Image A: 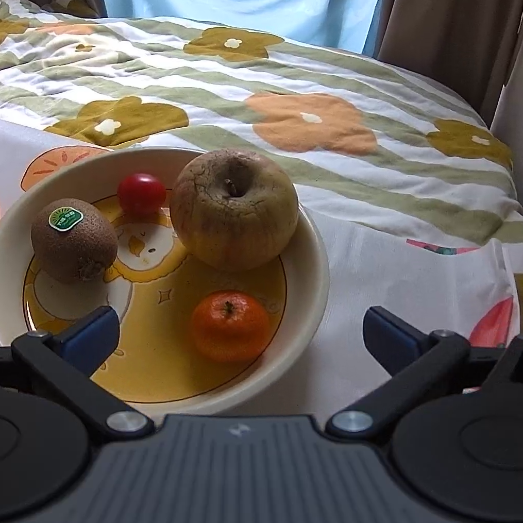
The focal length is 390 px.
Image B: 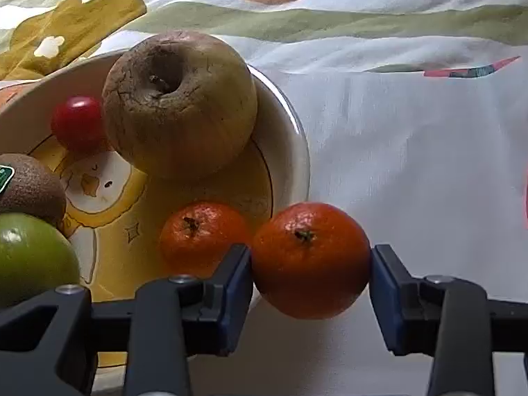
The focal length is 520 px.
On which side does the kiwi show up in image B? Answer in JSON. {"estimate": "left"}
